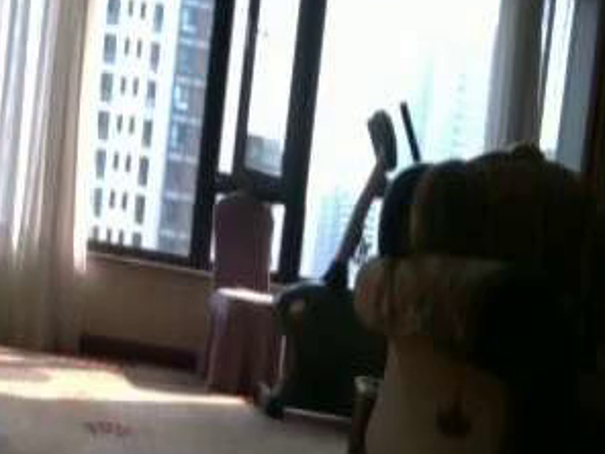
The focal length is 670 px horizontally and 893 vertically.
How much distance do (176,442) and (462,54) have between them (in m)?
3.040

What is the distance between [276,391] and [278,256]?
44.21 inches

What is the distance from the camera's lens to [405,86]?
15.167 ft

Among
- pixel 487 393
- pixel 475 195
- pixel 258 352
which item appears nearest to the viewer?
pixel 487 393

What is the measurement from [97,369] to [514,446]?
7.905 feet

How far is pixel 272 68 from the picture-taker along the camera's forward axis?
439.7cm

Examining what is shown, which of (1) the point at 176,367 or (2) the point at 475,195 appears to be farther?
(1) the point at 176,367

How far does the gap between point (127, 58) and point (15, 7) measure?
2.380ft

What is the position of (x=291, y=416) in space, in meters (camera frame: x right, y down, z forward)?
(-0.065, 0.717, 3.359)

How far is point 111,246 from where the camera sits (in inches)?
160.89

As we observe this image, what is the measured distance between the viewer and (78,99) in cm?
389.5

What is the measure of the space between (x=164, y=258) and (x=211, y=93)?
2.824ft

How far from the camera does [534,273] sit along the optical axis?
178.8 centimetres

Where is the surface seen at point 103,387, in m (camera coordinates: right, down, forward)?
(-0.980, 0.588, 3.127)

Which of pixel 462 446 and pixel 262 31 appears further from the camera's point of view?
pixel 262 31

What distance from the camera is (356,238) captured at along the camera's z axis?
3541 millimetres

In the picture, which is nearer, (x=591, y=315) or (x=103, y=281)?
(x=591, y=315)

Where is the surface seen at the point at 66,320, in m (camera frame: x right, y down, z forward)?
(-1.424, 0.413, 3.820)

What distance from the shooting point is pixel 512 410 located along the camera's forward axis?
1.815 m

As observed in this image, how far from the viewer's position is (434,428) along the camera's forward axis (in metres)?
2.107

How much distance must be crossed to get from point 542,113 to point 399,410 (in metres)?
2.694

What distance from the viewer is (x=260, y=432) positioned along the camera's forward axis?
2934mm

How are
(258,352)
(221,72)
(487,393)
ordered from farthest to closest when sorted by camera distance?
(221,72), (258,352), (487,393)
